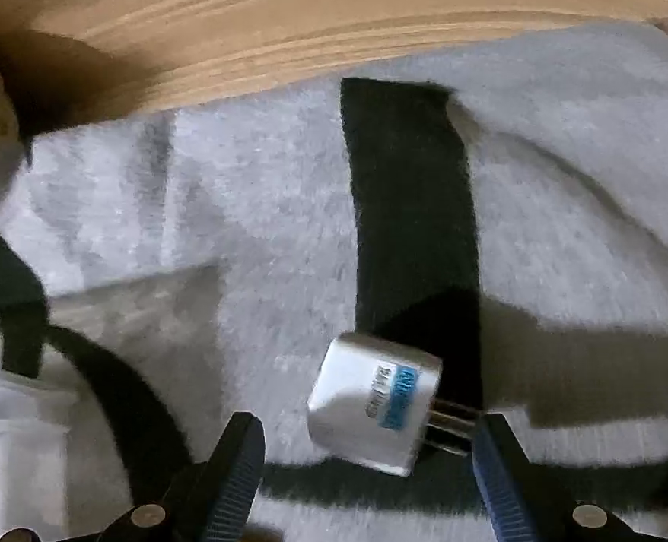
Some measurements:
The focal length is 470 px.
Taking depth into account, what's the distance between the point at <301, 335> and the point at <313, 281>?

Just about 0.019m.

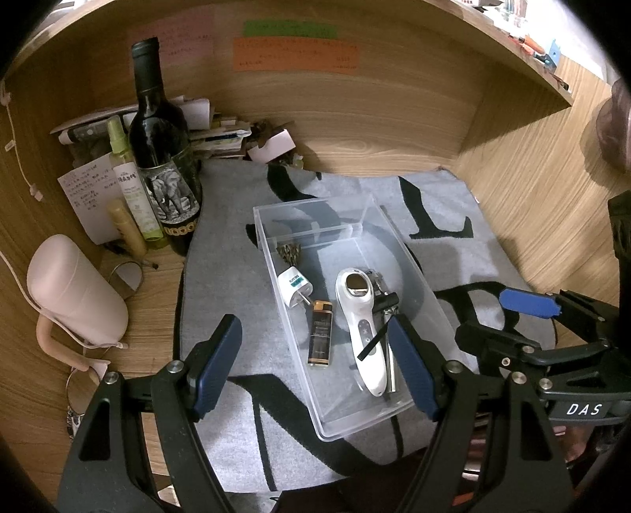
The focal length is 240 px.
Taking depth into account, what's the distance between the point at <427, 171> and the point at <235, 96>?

Just about 0.464m.

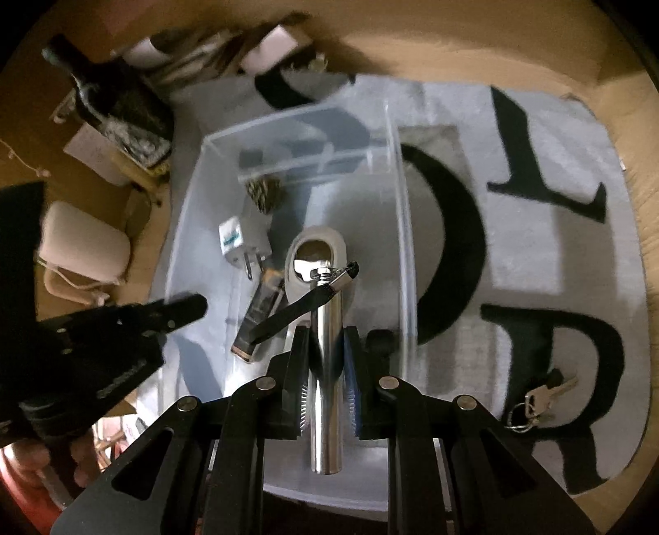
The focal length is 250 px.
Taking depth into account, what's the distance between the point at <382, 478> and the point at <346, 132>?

Just about 0.268m.

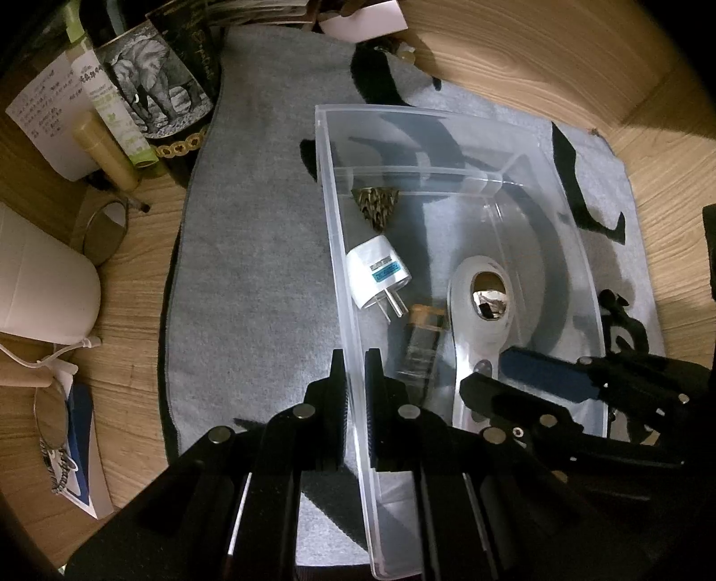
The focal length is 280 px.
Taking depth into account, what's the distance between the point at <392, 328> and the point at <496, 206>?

Just about 0.146m.

